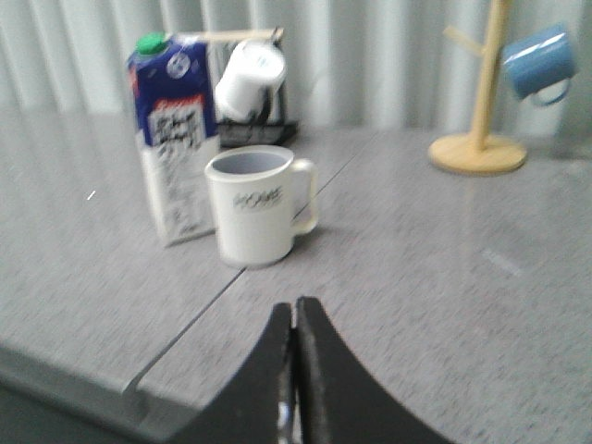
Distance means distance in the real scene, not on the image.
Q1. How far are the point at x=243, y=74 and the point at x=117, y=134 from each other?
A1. 40.6 cm.

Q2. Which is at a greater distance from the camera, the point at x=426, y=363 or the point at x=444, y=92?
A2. The point at x=444, y=92.

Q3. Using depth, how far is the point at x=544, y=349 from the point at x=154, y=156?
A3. 37.4 cm.

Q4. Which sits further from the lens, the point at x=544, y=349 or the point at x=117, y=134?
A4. The point at x=117, y=134.

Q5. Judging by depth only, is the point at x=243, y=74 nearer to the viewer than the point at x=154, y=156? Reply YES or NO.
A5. NO.

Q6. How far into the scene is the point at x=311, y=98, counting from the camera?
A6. 88.1 cm.

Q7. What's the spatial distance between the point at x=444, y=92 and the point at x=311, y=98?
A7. 24.5 cm.

